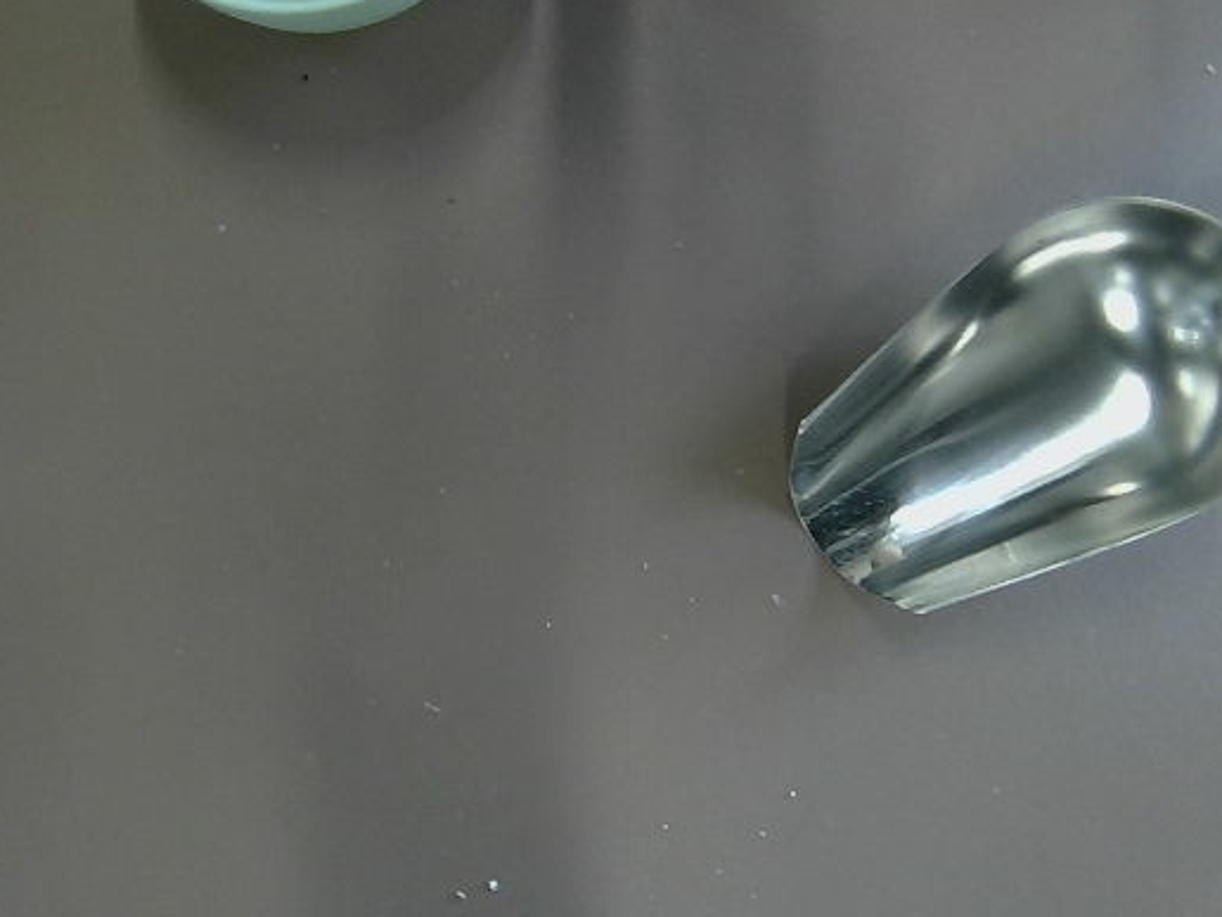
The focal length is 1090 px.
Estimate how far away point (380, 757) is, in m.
0.361
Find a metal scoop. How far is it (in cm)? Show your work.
Location: (1095, 385)
Edges: (1030, 229), (1139, 537)
Apparent size = √((1139 − 1030)² + (537 − 229)²) = 327 px
Actual size ≈ 9.8 cm
Depth = focal length × actual size / apparent size = 1090 × 9.8 / 327 = 32.7 cm
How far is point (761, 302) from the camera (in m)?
0.360
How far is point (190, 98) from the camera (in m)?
0.372
